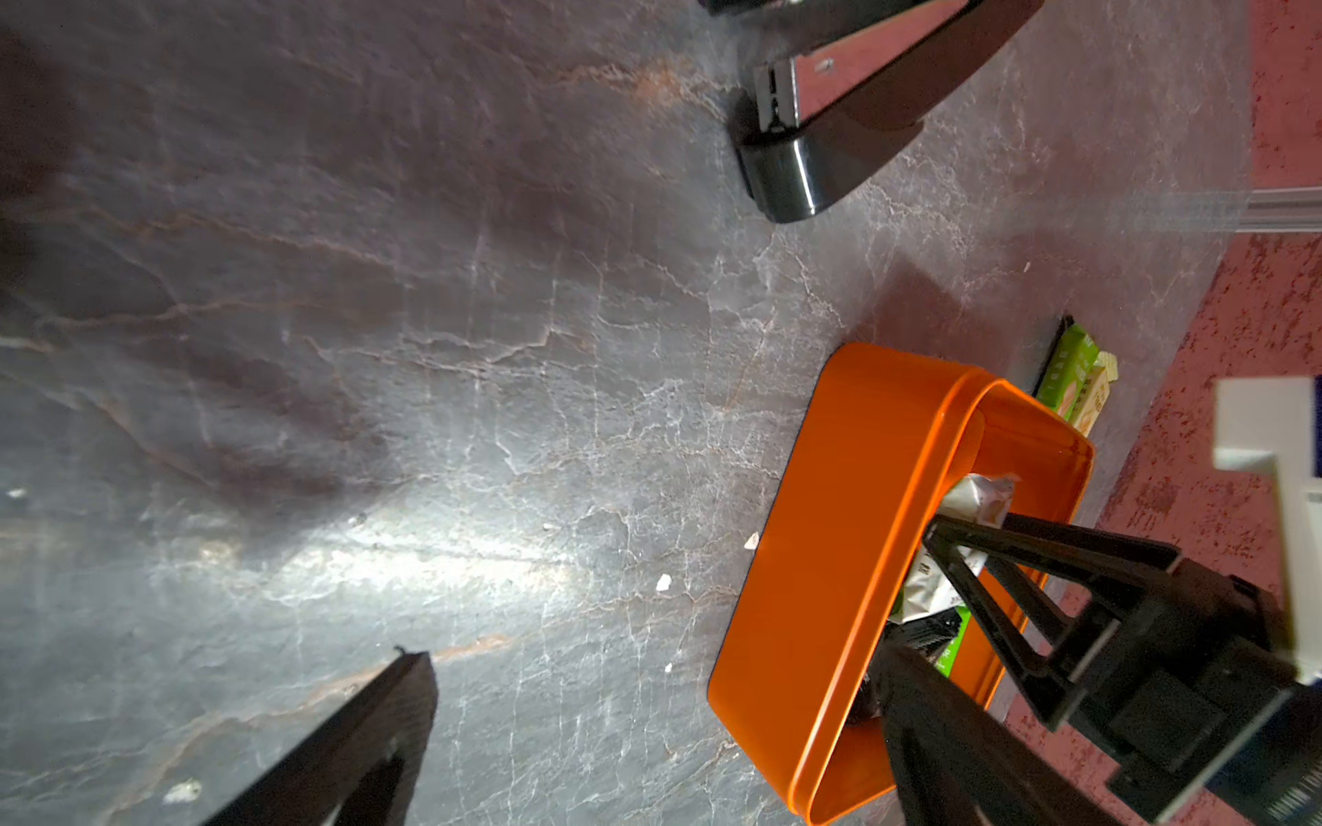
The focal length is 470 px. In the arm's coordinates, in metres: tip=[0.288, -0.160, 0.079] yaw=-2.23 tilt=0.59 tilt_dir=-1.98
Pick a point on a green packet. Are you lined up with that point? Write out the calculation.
Green packet: pixel (1076, 351)
Where the gripper would land: (540, 516)
Gap right in the image ≈ 0.390 m
Gap up in the image ≈ 0.008 m
Image right, in the arm's axes = (cos(yaw), sin(yaw)) = (cos(-2.23), sin(-2.23)) = (-0.612, -0.790)
Image up, in the arm's axes = (-sin(yaw), cos(yaw)) = (0.790, -0.612)
Move = gap right * image right + gap up * image up = 0.390 * (-0.612, -0.790) + 0.008 * (0.790, -0.612) = (-0.232, -0.313) m
New position = tip + move = (0.288, -0.160) + (-0.232, -0.313) = (0.056, -0.473) m
Distance to move = sqrt((-0.232)^2 + (-0.313)^2) = 0.390 m
Lined up (within 0.02 m)? 0.390 >= 0.02, so no
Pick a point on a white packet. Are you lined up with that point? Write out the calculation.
White packet: pixel (980, 497)
Where the gripper would land: (540, 516)
Gap right in the image ≈ 0.193 m
Gap up in the image ≈ -0.029 m (measured in the arm's xy plane; from this camera angle, the point appears above the landing spot)
Image right, in the arm's axes = (cos(yaw), sin(yaw)) = (cos(-2.23), sin(-2.23)) = (-0.612, -0.790)
Image up, in the arm's axes = (-sin(yaw), cos(yaw)) = (0.790, -0.612)
Move = gap right * image right + gap up * image up = 0.193 * (-0.612, -0.790) + (-0.029) * (0.790, -0.612) = (-0.141, -0.135) m
New position = tip + move = (0.288, -0.160) + (-0.141, -0.135) = (0.147, -0.295) m
Distance to move = sqrt((-0.141)^2 + (-0.135)^2) = 0.195 m
Lined up (within 0.02 m)? 0.195 >= 0.02, so no
